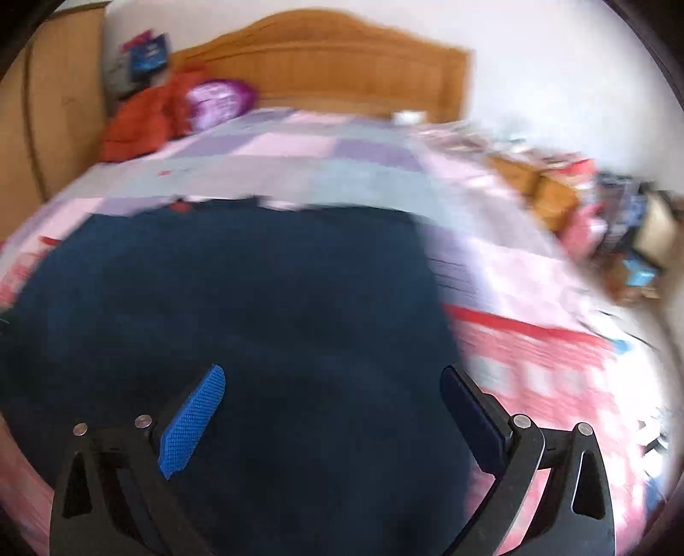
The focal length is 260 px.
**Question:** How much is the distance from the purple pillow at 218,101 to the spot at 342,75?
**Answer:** 704 mm

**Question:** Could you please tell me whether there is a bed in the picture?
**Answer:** Yes, there is a bed in the picture.

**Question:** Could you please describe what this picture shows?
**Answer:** A gripper is positioned over a dark piece of fabric spread on a bed with patterned bedding, in a room with assorted items along the right side.

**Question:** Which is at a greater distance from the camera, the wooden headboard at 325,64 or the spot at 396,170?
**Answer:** The wooden headboard at 325,64

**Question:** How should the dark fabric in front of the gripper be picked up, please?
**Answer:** Pinch an edge and lift gently.

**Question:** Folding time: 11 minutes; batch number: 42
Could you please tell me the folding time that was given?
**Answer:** 11 minutes

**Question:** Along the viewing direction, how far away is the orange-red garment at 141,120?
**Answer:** 772 mm

